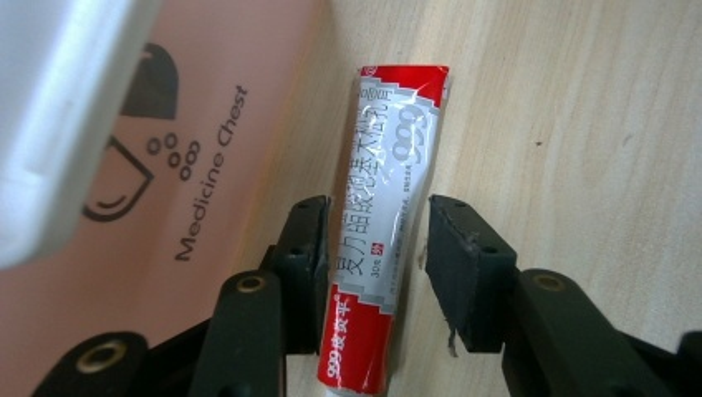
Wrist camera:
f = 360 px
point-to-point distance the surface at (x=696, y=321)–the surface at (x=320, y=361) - 11.2 cm
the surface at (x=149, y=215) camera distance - 8.7 cm
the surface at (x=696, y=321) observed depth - 10.5 cm
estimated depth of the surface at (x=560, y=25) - 12.8 cm
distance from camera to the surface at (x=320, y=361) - 11.2 cm
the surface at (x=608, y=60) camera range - 12.2 cm
